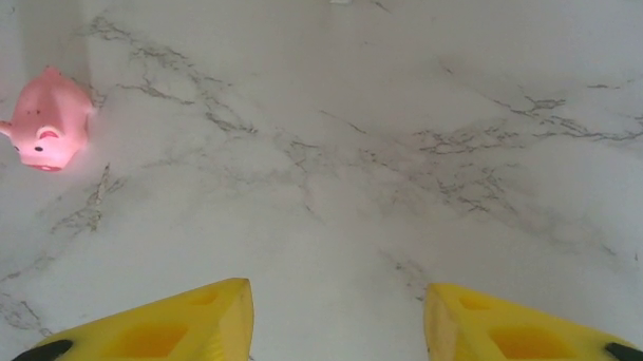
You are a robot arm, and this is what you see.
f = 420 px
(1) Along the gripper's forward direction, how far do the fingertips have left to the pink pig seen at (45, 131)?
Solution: Approximately 4.1 in.
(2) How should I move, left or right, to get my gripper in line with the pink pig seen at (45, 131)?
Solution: Left.
